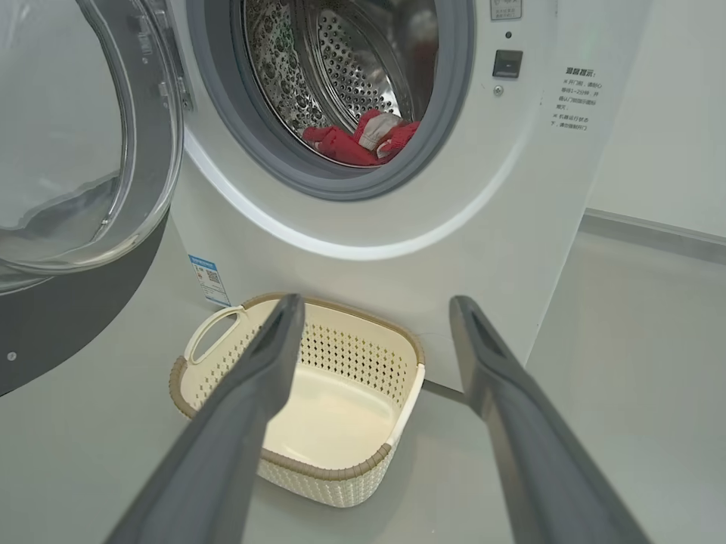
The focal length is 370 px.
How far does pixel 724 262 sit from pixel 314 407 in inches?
37.03

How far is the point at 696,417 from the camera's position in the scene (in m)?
0.521

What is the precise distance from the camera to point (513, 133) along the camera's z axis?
0.317 meters

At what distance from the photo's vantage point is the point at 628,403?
543 mm

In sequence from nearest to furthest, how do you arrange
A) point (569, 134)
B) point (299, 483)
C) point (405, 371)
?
point (569, 134), point (299, 483), point (405, 371)

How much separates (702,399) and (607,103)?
53.6cm

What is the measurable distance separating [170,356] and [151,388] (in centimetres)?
6.4

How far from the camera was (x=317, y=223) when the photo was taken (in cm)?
48.3

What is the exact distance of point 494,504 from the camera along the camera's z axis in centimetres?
43.6

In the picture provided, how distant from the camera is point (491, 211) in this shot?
35.3cm

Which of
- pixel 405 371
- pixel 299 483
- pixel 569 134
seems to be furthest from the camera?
pixel 405 371

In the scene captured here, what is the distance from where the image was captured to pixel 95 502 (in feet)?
1.429

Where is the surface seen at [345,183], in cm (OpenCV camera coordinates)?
(-2.0, -10.1, 42.7)

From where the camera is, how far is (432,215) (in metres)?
0.400

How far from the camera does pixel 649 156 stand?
75.6cm

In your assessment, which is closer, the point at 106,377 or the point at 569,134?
the point at 569,134

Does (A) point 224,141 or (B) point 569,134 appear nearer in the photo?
(B) point 569,134

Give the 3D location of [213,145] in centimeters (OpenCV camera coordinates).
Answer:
(-19.4, -16.4, 47.9)

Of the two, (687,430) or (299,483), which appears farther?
(687,430)

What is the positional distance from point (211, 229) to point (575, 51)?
0.488 m

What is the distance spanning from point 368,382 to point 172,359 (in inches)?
12.95

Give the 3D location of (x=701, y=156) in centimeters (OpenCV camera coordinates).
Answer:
(66.9, -23.0, 71.4)

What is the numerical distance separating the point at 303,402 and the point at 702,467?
0.536 m
